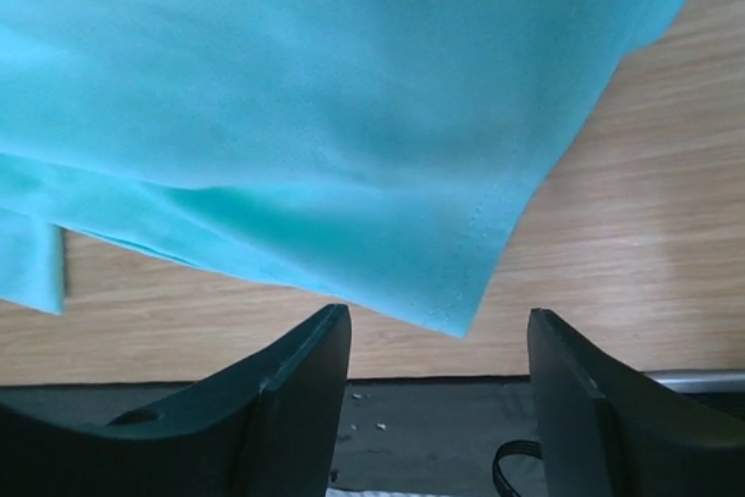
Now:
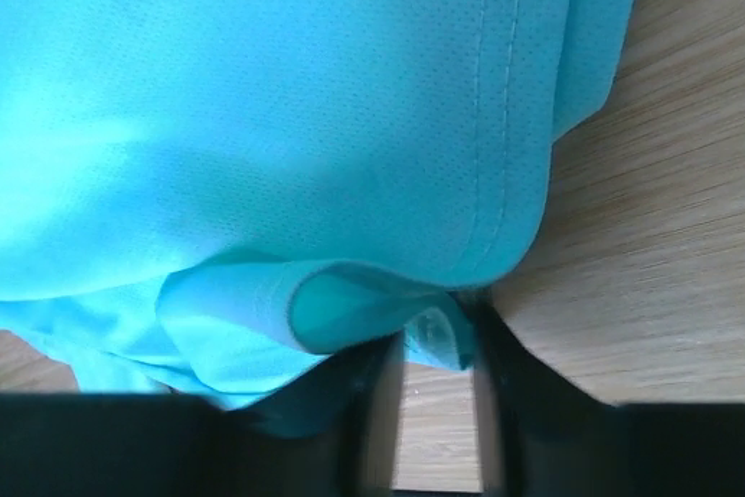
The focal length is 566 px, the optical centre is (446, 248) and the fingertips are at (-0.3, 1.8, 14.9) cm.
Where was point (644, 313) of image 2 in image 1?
[603, 219]
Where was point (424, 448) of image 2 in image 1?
[359, 336]
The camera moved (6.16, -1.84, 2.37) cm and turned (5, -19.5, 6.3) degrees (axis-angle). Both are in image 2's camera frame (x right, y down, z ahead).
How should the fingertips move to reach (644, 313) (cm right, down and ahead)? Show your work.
Same point in image 1: (603, 219)
Lens distortion: small
With the camera's turn undone = (603, 219) rotated by (-5, 19.5, -6.3) degrees = (839, 236)
Disparity in x = 839 - 644 = 195 px
Pixels from centre = 839 - 446 = 393 px
Depth = (focal length * move right - pixels from centre * move ahead) / disparity = (566 * 6.16 - 393 * 2.37) / 195 = (3486.56 - 931.41) / 195 = 2555.15 / 195 = 13.1 cm
Right of the camera = (x - centre x) * depth / focal length = (644 - 446) * 13.1 / 566 = 4.6 cm
Down from the camera = (y - centre y) * depth / focal length = (313 - 248) * 13.1 / 566 = 1.5 cm
From the fingertips = (right, down, depth) - fingertips = (4.6, 1.5, 13.1) - (-0.3, 1.8, 14.9) = (4.9, -0.3, -1.8) cm
Would the fingertips close on that exact spot? maybe
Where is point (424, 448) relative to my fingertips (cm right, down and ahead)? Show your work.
Same point in image 1: (359, 336)
Lens distortion: small
With the camera's turn undone = (359, 336) rotated by (-5, 19.5, -6.3) degrees = (567, 387)
Disparity in x = 567 - 424 = 143 px
Pixels from centre = 567 - 446 = 121 px
Depth = (focal length * move right - pixels from centre * move ahead) / disparity = (566 * 6.16 - 121 * 2.37) / 143 = (3486.56 - 286.77) / 143 = 3199.79 / 143 = 22.4 cm
Right of the camera = (x - centre x) * depth / focal length = (424 - 446) * 22.4 / 566 = -0.9 cm
Down from the camera = (y - centre y) * depth / focal length = (448 - 248) * 22.4 / 566 = 7.9 cm
From the fingertips = (right, down, depth) - fingertips = (-0.9, 7.9, 22.4) - (-0.3, 1.8, 14.9) = (-0.6, 6.1, 7.5) cm
Would the fingertips close on that exact spot? no
